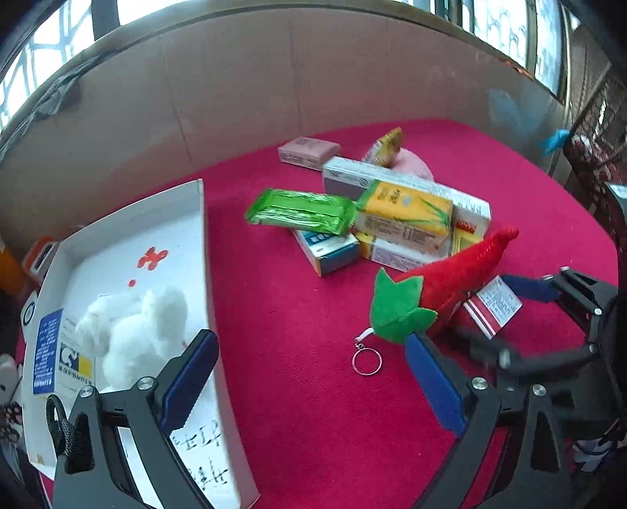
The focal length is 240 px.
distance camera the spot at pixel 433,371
7.9 cm.
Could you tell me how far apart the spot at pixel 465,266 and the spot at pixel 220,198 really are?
27.0 cm.
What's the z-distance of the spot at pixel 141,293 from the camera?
18.8 cm.
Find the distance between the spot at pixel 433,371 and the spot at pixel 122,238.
34.0 cm.
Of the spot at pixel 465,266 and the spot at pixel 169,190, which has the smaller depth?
The spot at pixel 465,266.
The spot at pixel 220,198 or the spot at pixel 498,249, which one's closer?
The spot at pixel 498,249.
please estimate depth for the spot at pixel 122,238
24.0 cm.
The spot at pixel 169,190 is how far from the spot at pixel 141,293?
12.1 cm.
